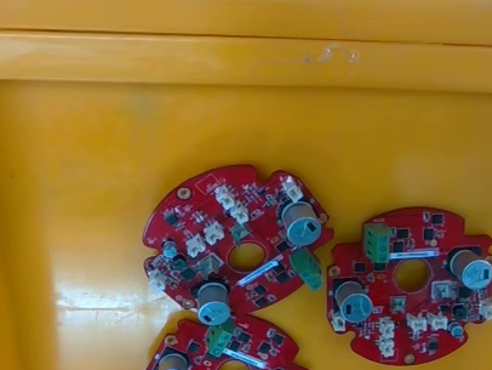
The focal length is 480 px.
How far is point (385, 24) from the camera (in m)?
0.148
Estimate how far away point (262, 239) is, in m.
0.238
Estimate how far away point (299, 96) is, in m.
0.221
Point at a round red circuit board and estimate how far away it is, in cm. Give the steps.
Pixel: (201, 227)
Endpoints: (149, 276), (317, 204)
Apparent size = √((317 - 149)² + (276 - 204)²) = 183 px
Actual size ≈ 9.1 cm
Distance = focal length · actual size / apparent size = 480 · 9.1 / 183 = 23.9 cm
